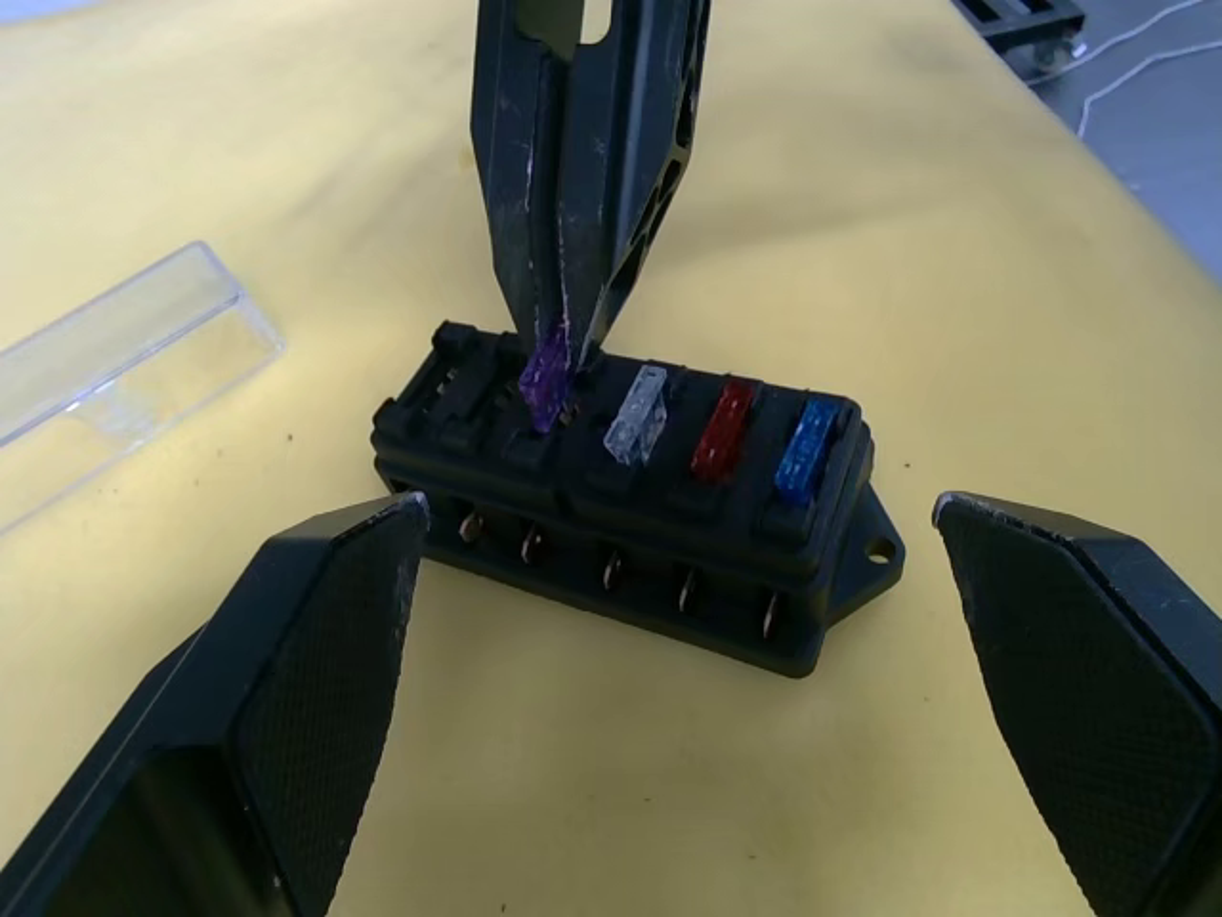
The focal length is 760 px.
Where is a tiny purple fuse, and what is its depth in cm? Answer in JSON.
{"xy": [545, 377], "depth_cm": 13.5}
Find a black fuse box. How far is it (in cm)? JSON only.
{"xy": [739, 574], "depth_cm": 12.8}
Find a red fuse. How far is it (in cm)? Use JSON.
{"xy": [715, 457], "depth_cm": 13.1}
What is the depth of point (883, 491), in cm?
15.8
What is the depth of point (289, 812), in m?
0.063
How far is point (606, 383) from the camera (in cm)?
14.6
